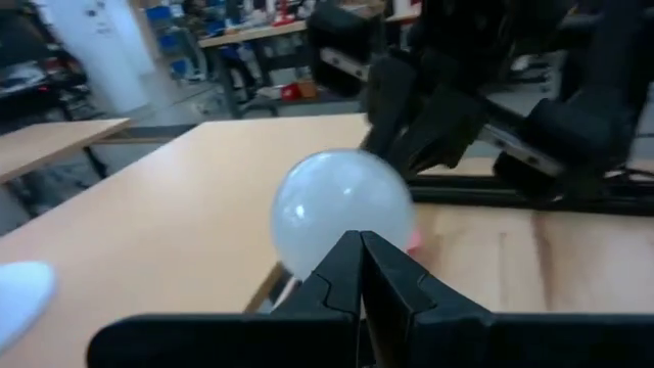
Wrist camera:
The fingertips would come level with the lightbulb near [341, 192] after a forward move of 0.6 in.
